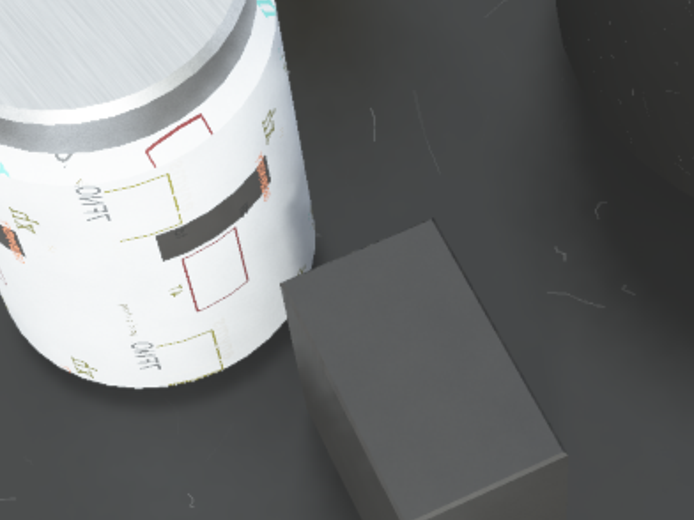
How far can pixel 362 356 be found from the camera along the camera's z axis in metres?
0.447

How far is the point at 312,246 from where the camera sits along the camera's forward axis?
0.526m

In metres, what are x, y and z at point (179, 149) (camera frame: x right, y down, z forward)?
(-0.035, -0.023, 0.434)

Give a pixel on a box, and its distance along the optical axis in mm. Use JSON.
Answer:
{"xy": [429, 425], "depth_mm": 437}

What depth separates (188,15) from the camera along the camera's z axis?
1.406ft

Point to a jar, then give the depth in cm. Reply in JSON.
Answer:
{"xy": [112, 108], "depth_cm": 41.9}

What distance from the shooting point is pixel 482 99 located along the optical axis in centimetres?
55.7

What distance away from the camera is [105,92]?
42.0 centimetres

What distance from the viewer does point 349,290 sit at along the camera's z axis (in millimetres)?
455

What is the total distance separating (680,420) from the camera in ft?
1.652

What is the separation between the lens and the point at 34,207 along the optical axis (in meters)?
0.444
